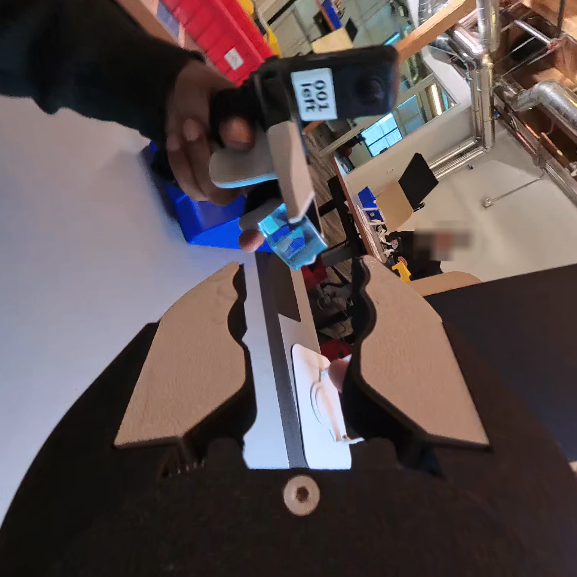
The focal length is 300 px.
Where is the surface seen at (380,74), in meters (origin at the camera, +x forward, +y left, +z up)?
(0.212, -0.067, 0.155)

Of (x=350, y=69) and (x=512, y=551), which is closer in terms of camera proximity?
(x=512, y=551)

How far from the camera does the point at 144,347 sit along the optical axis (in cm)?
8.5

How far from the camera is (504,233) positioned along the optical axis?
4238 millimetres

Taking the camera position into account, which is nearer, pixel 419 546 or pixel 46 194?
pixel 419 546

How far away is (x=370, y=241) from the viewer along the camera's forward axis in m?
2.02

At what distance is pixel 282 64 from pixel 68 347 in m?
0.29

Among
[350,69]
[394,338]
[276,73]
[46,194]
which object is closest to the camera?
[394,338]

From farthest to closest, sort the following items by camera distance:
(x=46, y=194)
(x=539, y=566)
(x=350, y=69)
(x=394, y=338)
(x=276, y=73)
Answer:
(x=46, y=194) → (x=350, y=69) → (x=276, y=73) → (x=394, y=338) → (x=539, y=566)

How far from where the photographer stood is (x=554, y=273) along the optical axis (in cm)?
52.2

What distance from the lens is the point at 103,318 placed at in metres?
0.32

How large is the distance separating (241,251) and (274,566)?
1.867ft

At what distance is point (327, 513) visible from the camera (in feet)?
0.16

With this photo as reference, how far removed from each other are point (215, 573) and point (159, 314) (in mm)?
363

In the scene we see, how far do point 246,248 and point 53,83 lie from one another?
0.17 metres

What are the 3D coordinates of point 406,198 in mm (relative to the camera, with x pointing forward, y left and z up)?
(2086, -844, 640)

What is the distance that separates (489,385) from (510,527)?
3.0 centimetres

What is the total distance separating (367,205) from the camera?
2516 mm

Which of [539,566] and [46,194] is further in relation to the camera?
[46,194]

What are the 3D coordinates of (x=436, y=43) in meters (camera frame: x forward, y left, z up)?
(4.528, -2.337, 3.842)

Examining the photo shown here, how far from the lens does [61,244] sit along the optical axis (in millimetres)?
315

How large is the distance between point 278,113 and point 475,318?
0.50 metres

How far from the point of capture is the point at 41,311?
0.28 metres
